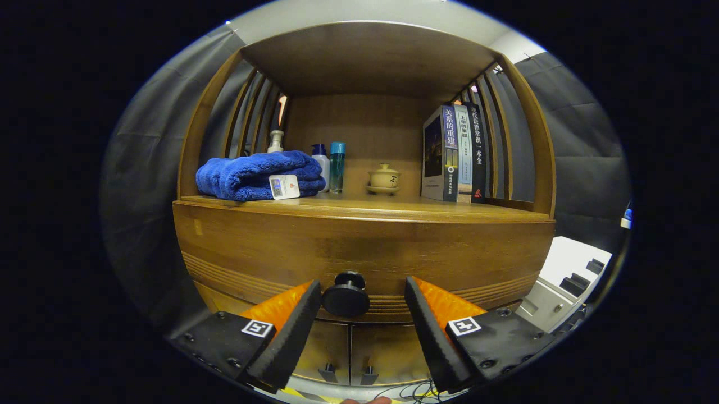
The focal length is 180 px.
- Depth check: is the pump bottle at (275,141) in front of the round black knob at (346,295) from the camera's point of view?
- No.
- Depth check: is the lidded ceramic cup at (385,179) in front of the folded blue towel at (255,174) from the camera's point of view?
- No.
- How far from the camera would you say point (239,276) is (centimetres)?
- 17.5 centimetres.
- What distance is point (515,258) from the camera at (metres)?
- 0.167 metres.
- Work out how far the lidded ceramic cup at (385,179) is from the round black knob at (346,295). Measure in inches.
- 13.9 inches.
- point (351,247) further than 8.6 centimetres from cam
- Yes.
